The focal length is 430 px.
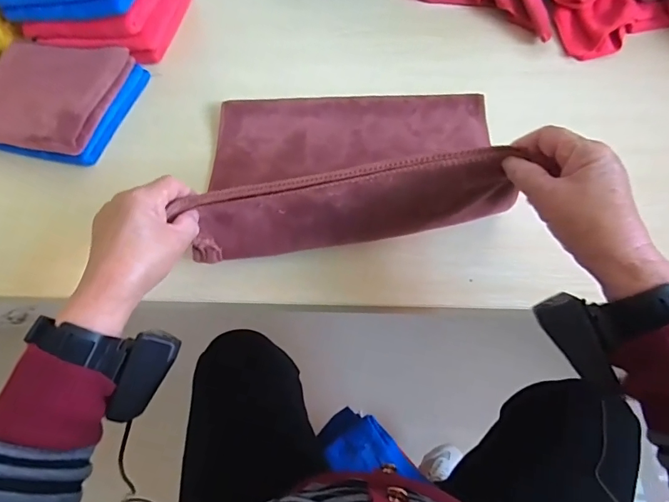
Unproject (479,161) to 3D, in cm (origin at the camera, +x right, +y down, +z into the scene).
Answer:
(11.8, -7.3, 35.0)

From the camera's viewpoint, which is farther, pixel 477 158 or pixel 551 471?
pixel 551 471

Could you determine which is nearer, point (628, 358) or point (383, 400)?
point (628, 358)

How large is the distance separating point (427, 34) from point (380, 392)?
0.84m

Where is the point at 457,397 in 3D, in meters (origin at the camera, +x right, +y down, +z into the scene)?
(0.297, 0.353, 1.034)

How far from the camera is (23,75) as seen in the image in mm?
533

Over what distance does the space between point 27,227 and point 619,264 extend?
0.62 m

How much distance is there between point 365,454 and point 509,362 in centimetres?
53.7

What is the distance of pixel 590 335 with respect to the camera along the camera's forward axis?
288mm

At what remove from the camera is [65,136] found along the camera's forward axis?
501 millimetres

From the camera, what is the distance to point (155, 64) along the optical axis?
2.031ft

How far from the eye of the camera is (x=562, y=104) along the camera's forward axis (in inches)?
22.85

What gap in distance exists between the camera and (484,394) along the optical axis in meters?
1.00

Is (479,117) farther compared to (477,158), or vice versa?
(479,117)

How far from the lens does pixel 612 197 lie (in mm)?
279

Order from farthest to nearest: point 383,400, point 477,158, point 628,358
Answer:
point 383,400 → point 477,158 → point 628,358

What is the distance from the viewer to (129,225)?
339 millimetres

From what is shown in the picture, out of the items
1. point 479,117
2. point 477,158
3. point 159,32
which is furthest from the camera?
point 159,32

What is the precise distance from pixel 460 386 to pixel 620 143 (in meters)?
0.68

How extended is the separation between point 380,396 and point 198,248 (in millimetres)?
844

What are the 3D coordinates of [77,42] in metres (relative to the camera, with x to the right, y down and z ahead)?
(-0.351, -0.284, 0.587)

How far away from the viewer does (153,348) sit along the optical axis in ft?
1.07

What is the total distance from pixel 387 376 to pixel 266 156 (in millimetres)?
782
